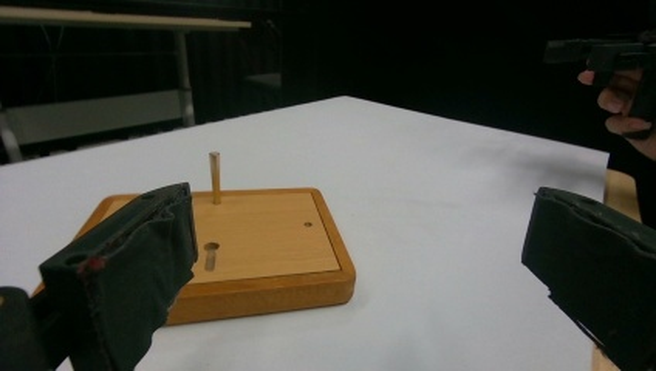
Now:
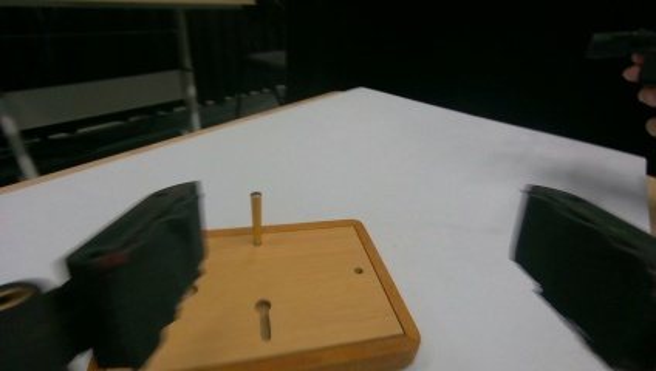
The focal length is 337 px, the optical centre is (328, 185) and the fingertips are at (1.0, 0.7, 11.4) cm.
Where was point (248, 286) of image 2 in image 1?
[200, 233]
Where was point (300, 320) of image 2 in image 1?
[245, 258]
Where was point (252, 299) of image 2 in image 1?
[203, 241]
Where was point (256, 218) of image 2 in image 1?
[215, 179]
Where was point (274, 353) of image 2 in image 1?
[215, 279]
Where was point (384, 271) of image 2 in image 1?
[332, 225]
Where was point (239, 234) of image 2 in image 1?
[200, 196]
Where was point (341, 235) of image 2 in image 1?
[297, 199]
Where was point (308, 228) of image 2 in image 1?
[267, 192]
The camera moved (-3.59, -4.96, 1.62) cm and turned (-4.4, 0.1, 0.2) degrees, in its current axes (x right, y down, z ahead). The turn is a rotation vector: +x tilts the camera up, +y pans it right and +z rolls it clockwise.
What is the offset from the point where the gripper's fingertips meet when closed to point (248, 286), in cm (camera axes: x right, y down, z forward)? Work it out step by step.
Same point in image 1: (200, 233)
Lens distortion: small
Corrected for the turn = (200, 233) rotated by (4.4, -0.1, -0.2) degrees = (200, 207)
Parallax in y = 207 - 286 = -79 px
Pixels from centre = 207 - 185 = 22 px
Depth = (focal length * move down - pixels from centre * move ahead) / parallax = (337 * (-4.96) - 22 * 1.62) / (-79) = (-1671.52 - 35.64) / (-79) = -1707.16 / (-79) = 21.6 cm
Right of the camera = (x - centre x) * depth / focal length = (248 - 328) * 21.6 / 337 = -5.1 cm
Down from the camera = (y - centre y) * depth / focal length = (286 - 185) * 21.6 / 337 = 6.5 cm
From the fingertips = (right, down, depth) - fingertips = (-5.1, 6.5, 21.6) - (1.0, 0.7, 11.4) = (-6.1, 5.8, 10.2) cm
If I closed now, would that point be between the fingertips? no
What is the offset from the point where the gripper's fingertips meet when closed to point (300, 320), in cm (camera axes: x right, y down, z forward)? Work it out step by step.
Same point in image 1: (245, 258)
Lens distortion: small
Corrected for the turn = (245, 258) rotated by (4.4, -0.1, -0.2) degrees = (246, 232)
Parallax in y = 232 - 320 = -88 px
Pixels from centre = 232 - 185 = 47 px
Depth = (focal length * move down - pixels from centre * move ahead) / parallax = (337 * (-4.96) - 47 * 1.62) / (-88) = (-1671.52 - 76.14) / (-88) = -1747.66 / (-88) = 19.9 cm
Right of the camera = (x - centre x) * depth / focal length = (300 - 328) * 19.9 / 337 = -1.7 cm
Down from the camera = (y - centre y) * depth / focal length = (320 - 185) * 19.9 / 337 = 8.0 cm
From the fingertips = (right, down, depth) - fingertips = (-1.7, 8.0, 19.9) - (1.0, 0.7, 11.4) = (-2.7, 7.3, 8.5) cm
If I closed now, would that point be between the fingertips? no
